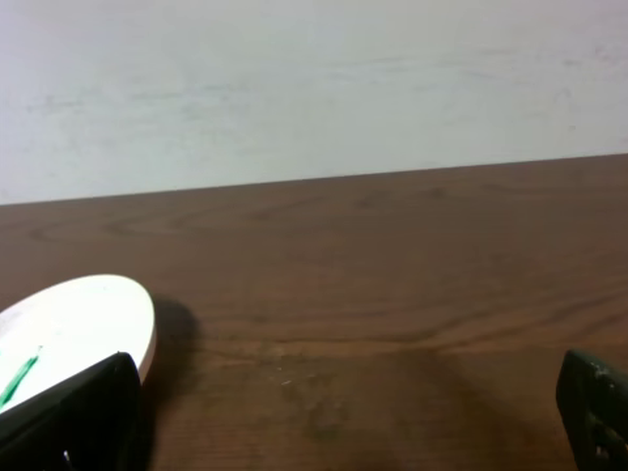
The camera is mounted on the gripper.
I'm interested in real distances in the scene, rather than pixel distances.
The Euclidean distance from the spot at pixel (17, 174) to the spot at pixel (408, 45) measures 23.6 inches.
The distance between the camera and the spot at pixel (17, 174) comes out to 26.0 inches.
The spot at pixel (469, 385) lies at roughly 11.2 inches from the camera.
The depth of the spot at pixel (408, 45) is 20.8 inches.
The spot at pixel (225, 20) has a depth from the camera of 20.9 inches.
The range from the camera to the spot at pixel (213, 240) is 19.9 inches.
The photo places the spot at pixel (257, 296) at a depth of 15.9 inches.
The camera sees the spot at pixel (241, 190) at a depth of 24.4 inches.
